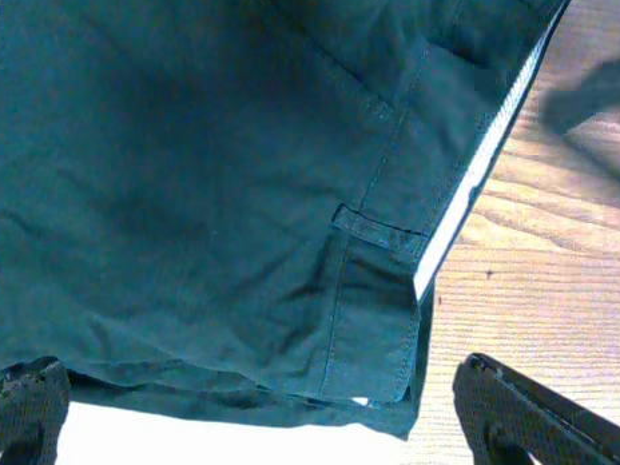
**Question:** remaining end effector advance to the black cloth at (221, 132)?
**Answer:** Roughly 140 millimeters

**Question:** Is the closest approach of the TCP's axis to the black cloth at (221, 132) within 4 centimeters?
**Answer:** Yes

